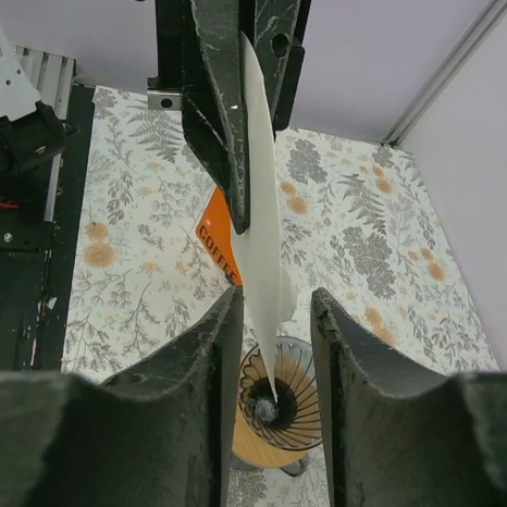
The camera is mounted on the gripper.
Would a 4.4 cm advance of the TCP along its approach vector fall short of the ribbed bowl at x=287, y=424? Yes or no?
Answer: yes
